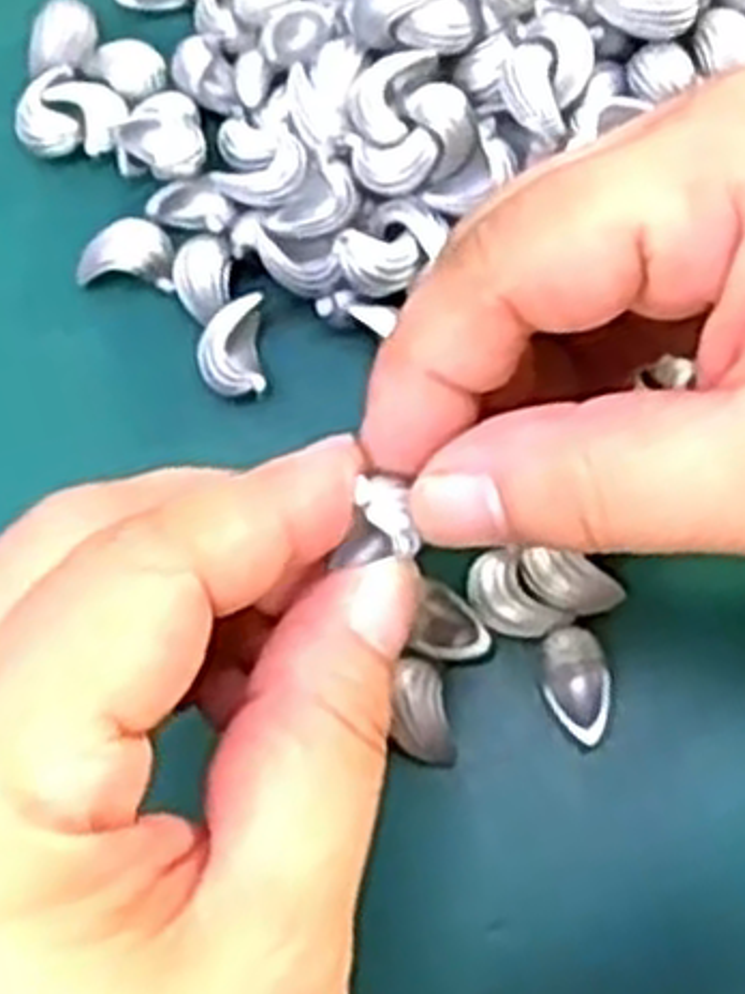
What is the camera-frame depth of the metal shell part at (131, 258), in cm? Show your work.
Edge pixels: (80, 255), (174, 255)
Real span parallel to the image plane ≈ 1.9 cm
Span in the image = 174 - 80 = 94 px
Focal length ≈ 1480 px
Depth = focal length · real span / span in the image = 1480 · 1.9 / 94 = 29.9 cm
